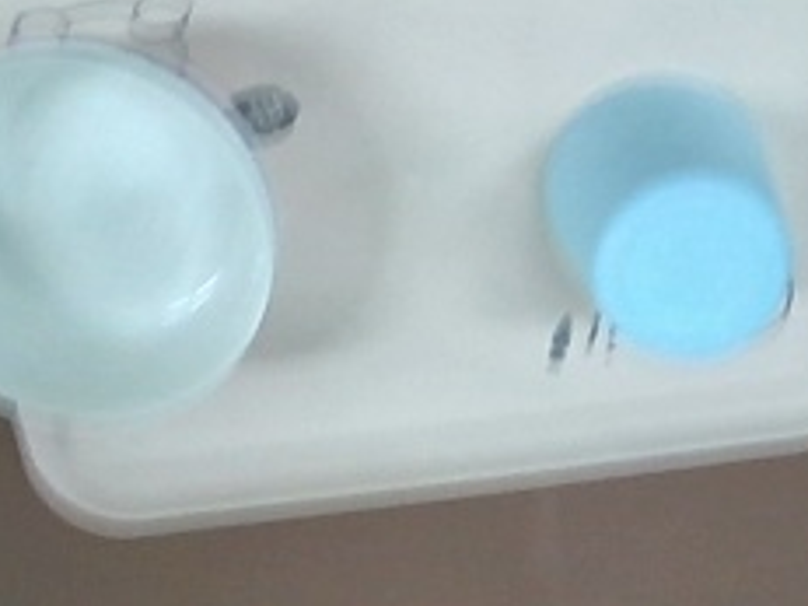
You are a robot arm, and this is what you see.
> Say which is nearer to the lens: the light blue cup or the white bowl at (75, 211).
The light blue cup
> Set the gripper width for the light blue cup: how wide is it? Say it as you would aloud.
Six centimetres
